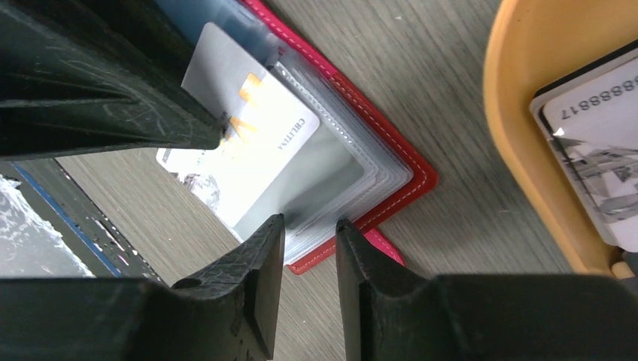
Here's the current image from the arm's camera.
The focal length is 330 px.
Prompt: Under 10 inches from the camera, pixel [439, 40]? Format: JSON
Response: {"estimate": true}

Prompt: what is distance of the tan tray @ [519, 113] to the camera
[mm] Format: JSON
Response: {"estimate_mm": 95}

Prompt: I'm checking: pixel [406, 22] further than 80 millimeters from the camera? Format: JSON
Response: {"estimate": true}

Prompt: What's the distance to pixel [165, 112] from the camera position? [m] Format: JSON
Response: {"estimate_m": 0.113}

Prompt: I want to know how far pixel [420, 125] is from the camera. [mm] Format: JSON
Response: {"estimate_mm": 120}

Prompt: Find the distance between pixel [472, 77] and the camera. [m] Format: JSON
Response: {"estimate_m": 0.105}

